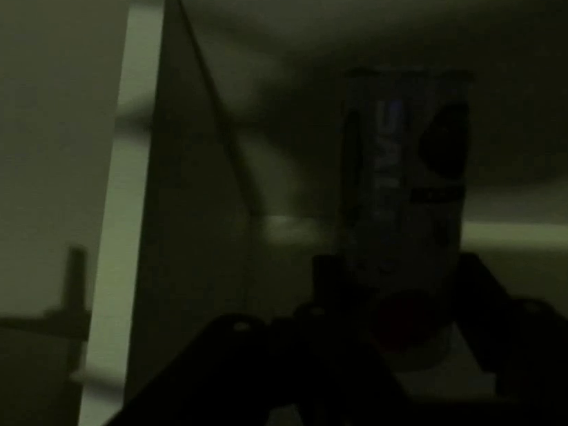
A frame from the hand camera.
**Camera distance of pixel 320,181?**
44.6 centimeters.

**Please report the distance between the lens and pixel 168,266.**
21.6 centimeters.

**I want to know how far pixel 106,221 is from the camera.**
17.8 centimeters.

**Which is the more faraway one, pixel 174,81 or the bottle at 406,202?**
Pixel 174,81.

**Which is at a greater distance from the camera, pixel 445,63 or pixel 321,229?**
Pixel 321,229.

